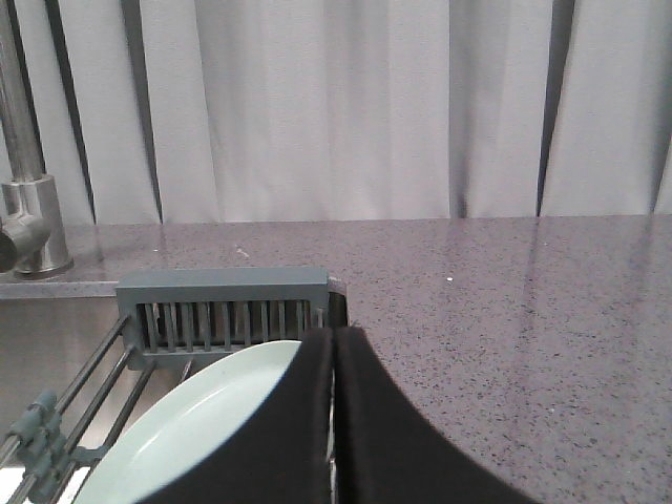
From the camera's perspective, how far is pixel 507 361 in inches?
14.57

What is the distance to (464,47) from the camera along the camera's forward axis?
0.583m

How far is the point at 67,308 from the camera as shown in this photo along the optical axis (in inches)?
20.14

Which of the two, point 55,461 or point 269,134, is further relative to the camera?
point 269,134

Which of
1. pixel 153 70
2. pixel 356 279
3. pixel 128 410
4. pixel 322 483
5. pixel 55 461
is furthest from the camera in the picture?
pixel 153 70

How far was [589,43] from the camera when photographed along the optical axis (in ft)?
1.884

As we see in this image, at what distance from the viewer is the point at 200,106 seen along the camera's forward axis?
0.611 metres

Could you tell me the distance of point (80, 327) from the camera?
492 millimetres

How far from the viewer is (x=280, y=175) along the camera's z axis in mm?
646

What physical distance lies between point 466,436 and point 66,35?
0.584 m

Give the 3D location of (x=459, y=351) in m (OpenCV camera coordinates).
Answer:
(0.090, 0.083, 0.383)

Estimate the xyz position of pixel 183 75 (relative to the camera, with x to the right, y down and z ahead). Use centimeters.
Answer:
(-18.1, -19.1, 59.7)

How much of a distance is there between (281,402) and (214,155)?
0.587 metres

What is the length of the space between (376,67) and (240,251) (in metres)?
0.264

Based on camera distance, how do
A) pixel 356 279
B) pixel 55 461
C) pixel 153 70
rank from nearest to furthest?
pixel 55 461 → pixel 356 279 → pixel 153 70

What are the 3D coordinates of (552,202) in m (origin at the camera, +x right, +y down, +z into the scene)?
(0.268, -0.047, 0.646)

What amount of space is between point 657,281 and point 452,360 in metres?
0.252

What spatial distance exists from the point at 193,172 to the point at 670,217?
0.597 metres

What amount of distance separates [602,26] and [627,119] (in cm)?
11.2

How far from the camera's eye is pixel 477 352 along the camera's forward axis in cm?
38.2

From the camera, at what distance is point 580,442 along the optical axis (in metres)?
0.294

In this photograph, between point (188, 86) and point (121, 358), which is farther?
point (188, 86)

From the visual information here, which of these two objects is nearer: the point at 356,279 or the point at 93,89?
the point at 356,279
